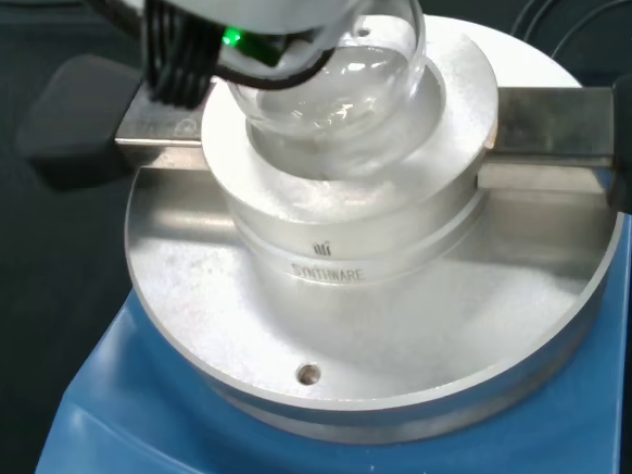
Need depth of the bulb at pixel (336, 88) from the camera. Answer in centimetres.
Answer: 14.5 cm.
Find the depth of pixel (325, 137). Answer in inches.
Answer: 6.1 in.
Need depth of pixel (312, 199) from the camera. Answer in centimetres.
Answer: 16.0 cm.
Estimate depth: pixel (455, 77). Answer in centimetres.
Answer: 17.1 cm.
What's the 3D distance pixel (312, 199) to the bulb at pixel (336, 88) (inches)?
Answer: 1.1 in.
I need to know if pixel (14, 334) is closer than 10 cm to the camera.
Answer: No.
